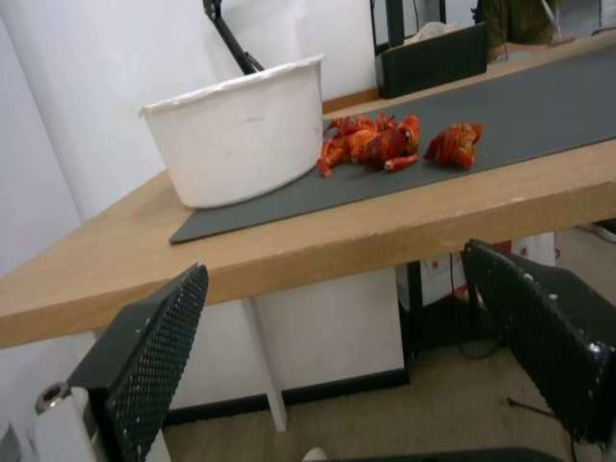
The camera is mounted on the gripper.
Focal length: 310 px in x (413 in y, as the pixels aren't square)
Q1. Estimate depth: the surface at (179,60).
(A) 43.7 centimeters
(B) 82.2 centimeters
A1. (B) 82.2 centimeters

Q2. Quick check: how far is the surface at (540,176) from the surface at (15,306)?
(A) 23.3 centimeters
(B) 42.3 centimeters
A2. (B) 42.3 centimeters

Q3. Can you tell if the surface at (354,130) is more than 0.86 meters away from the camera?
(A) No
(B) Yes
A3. (A) No

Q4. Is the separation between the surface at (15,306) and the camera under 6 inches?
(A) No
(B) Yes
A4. (A) No

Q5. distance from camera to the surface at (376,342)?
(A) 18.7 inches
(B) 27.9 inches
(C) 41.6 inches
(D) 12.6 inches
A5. (C) 41.6 inches

